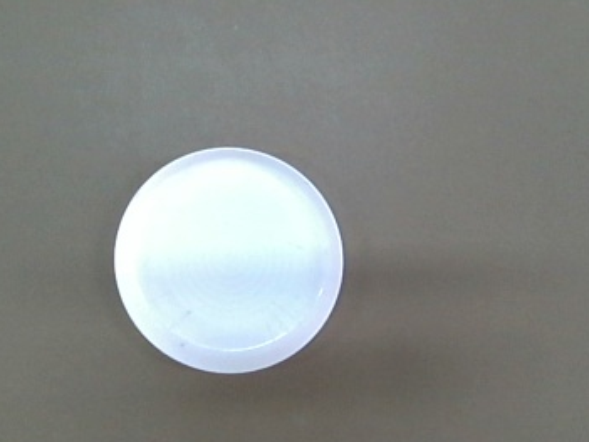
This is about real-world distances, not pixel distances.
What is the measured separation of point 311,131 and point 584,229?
0.245 metres

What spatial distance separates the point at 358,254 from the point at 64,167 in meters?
0.252

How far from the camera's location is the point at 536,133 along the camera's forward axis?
0.539 meters

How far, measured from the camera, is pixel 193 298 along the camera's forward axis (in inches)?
21.39

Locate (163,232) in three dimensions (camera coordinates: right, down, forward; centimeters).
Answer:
(-10.8, 1.0, 53.7)

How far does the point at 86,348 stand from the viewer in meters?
0.545

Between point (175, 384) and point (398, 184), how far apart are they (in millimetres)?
253

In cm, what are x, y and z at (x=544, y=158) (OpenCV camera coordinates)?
(20.8, -5.1, 54.1)

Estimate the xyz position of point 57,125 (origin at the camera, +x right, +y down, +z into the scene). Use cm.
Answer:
(-19.2, -7.7, 52.8)

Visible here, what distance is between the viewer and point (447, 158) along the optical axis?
21.22 inches

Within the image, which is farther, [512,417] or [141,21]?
[512,417]

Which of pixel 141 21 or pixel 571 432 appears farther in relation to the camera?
pixel 571 432

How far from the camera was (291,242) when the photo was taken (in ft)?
1.777

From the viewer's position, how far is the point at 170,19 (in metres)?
0.523

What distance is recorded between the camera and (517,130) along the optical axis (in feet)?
1.766

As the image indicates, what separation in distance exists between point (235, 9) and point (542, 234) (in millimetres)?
314

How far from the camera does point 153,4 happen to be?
0.521 metres

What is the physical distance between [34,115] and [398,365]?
0.366 metres

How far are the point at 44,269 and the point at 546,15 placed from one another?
1.514 feet

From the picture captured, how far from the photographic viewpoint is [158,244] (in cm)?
53.8
